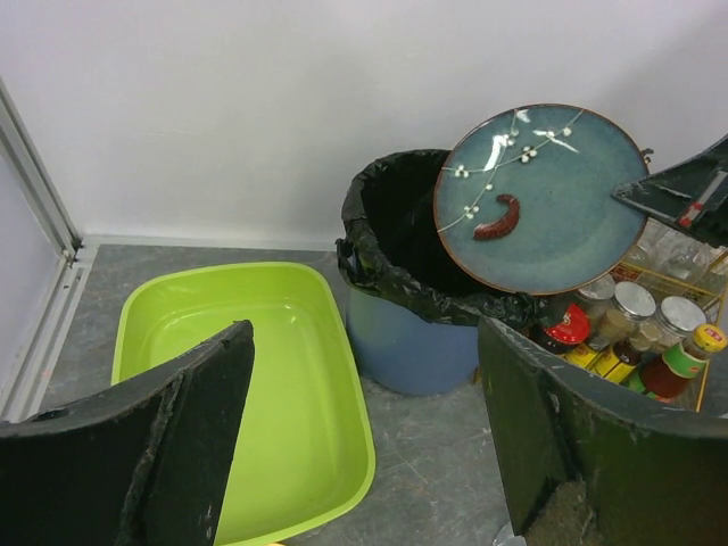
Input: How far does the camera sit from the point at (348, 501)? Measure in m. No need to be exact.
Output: 0.47 metres
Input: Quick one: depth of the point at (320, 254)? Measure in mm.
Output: 792 millimetres
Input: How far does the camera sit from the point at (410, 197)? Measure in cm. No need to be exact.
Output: 59 centimetres
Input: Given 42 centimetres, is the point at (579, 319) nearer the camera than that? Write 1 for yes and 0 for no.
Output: 0
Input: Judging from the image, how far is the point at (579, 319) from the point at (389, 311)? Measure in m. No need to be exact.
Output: 0.25 metres
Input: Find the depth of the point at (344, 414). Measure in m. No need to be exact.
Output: 0.58 metres
